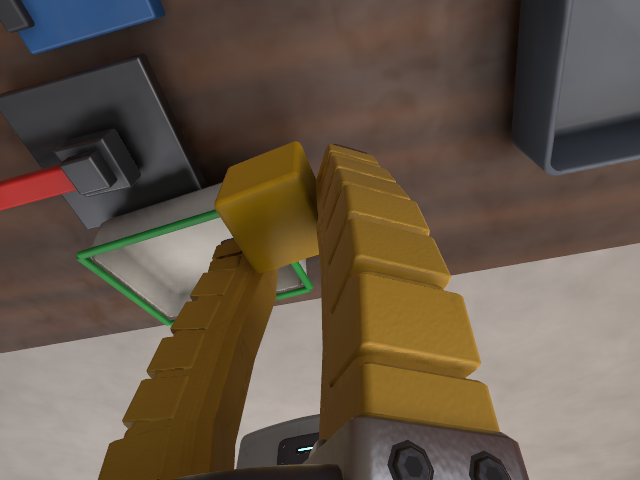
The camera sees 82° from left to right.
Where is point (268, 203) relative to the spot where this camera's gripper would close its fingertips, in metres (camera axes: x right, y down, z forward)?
(-0.015, -0.011, -0.034)

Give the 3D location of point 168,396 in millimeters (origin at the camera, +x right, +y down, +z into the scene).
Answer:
(-37, 39, 90)

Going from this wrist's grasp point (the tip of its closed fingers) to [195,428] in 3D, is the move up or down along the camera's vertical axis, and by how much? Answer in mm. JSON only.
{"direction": "down", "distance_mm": 43}

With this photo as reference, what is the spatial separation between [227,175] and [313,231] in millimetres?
35

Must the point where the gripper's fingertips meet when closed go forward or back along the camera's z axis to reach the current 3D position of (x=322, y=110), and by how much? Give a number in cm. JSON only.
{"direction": "forward", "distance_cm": 10.2}

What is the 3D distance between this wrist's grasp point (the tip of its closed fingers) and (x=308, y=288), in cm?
15.3

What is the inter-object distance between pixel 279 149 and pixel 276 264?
39 mm

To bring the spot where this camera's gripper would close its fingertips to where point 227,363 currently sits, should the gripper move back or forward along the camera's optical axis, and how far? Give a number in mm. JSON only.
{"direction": "back", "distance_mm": 45}

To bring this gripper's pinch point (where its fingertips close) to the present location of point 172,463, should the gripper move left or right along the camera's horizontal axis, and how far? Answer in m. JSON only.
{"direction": "left", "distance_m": 0.031}

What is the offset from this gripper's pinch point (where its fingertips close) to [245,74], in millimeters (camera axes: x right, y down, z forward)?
(-47, -104, 88)

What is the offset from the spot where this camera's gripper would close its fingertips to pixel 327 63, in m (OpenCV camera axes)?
(0.005, -0.110, 0.085)

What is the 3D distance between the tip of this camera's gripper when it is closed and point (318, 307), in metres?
1.454

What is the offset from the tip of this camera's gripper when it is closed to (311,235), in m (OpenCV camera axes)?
(-0.002, -0.002, -0.027)

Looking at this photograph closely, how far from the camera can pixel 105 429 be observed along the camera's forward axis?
216.7 cm

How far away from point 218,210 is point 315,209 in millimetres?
29

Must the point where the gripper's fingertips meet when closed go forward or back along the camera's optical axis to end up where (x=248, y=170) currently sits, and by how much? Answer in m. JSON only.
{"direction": "back", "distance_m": 0.023}

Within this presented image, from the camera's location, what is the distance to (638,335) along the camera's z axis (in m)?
1.682

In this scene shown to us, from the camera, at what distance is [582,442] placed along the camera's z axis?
228.3cm

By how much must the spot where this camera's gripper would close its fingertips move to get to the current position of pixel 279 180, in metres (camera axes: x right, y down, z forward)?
(-0.011, -0.017, -0.037)

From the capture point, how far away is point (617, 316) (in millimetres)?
1607
